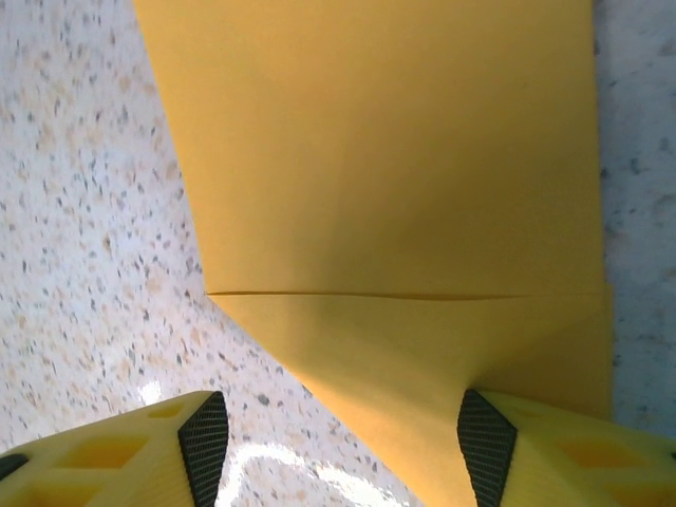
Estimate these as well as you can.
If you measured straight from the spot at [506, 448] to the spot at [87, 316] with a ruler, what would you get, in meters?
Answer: Roughly 0.135 meters
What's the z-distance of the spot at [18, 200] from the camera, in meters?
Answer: Roughly 0.141 meters
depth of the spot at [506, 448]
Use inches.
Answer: Roughly 2.8 inches
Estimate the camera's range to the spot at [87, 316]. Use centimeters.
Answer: Roughly 14.0 centimeters
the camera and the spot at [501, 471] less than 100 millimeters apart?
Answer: Yes
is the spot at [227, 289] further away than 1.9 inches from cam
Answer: Yes
